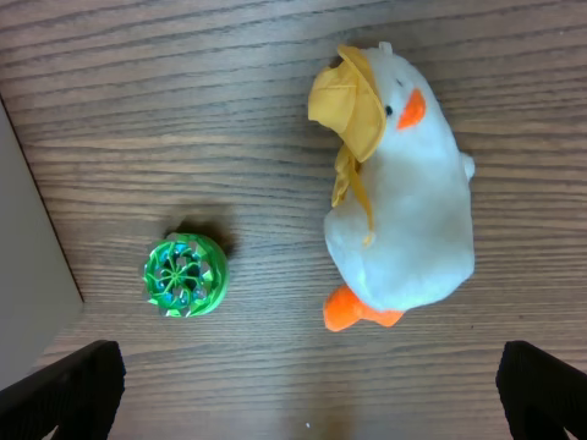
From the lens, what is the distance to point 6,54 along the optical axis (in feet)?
0.716

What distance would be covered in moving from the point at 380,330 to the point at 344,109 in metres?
0.180

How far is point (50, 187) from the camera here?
25.4 cm

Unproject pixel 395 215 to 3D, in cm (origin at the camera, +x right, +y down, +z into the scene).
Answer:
(4.6, -0.2, 17.7)

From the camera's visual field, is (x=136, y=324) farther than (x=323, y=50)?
Yes

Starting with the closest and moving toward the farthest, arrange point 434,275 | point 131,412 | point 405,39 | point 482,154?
point 434,275
point 405,39
point 482,154
point 131,412

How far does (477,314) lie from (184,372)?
230mm

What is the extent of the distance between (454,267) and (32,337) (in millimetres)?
245

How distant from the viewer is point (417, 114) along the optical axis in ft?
0.561

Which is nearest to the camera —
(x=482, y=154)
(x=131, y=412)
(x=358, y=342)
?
(x=482, y=154)

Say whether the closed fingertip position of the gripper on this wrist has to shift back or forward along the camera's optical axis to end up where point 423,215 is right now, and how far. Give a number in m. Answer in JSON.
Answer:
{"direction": "forward", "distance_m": 0.080}

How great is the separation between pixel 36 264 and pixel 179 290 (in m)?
0.094

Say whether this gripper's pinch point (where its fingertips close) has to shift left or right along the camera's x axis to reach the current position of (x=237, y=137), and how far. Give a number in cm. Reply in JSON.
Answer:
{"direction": "left", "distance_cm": 3.4}

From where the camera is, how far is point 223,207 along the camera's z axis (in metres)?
0.250

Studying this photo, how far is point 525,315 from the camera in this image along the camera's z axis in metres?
0.271

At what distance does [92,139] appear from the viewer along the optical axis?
9.33 inches

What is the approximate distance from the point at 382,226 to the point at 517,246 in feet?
0.407

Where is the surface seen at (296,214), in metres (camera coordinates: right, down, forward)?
(0.002, -0.003, 0.249)

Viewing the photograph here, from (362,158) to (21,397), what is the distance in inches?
5.57

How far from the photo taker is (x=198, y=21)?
20.2 centimetres

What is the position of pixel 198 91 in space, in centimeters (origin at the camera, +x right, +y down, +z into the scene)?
(-5.2, -7.1, 21.8)

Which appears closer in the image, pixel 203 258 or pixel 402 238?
pixel 402 238

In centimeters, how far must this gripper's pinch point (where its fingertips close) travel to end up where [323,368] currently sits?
23.0

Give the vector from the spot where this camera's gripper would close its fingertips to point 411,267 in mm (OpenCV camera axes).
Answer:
(50, -14, 80)

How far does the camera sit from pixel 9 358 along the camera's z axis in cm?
22.5

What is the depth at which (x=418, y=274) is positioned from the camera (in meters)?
0.175

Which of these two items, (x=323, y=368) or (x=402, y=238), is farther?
(x=323, y=368)
